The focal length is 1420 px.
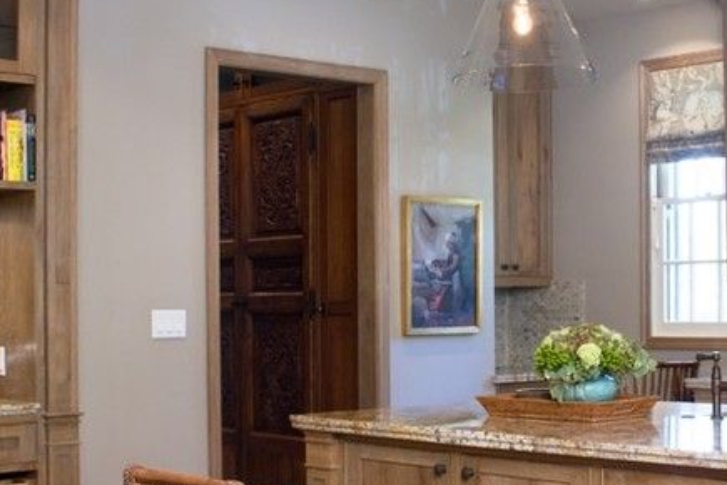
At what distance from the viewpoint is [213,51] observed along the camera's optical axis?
19.7 feet

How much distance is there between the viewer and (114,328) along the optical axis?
5.67 meters

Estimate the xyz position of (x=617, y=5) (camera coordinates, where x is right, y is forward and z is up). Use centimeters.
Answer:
(127, 705, 118)

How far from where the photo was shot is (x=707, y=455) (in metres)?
3.33

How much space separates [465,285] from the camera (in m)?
6.87

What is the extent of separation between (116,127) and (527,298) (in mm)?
2801

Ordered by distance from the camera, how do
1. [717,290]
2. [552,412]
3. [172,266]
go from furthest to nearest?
[717,290] > [172,266] > [552,412]

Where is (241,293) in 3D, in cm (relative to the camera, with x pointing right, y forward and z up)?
(-63, 744, -27)

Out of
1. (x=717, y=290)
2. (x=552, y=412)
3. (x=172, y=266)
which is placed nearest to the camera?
(x=552, y=412)

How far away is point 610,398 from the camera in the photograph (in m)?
4.05

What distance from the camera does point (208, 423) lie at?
19.4ft

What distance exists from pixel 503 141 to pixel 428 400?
152cm

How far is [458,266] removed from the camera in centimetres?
683

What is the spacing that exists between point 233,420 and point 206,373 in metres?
1.50

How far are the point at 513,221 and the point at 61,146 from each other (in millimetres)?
2755

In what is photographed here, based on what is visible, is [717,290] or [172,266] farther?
[717,290]

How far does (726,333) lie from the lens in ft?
22.7

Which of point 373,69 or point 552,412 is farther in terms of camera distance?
point 373,69

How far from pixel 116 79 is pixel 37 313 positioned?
1.00 m

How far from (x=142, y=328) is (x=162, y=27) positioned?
122 cm

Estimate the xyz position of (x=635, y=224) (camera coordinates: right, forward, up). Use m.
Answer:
(1.39, 7.19, 0.09)

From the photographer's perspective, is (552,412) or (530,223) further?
(530,223)

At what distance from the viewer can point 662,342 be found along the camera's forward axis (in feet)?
23.2
